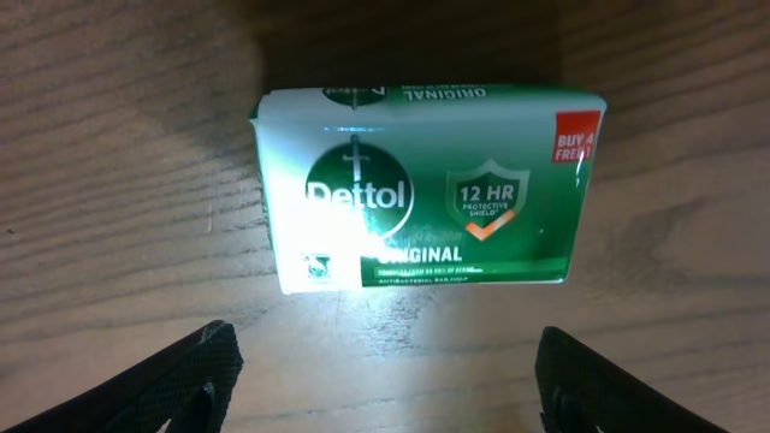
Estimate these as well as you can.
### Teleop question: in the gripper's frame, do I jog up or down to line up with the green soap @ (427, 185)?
up

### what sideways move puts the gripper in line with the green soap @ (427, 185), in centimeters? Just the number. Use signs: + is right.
1.2

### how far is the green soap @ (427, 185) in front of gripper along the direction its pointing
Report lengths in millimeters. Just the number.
22

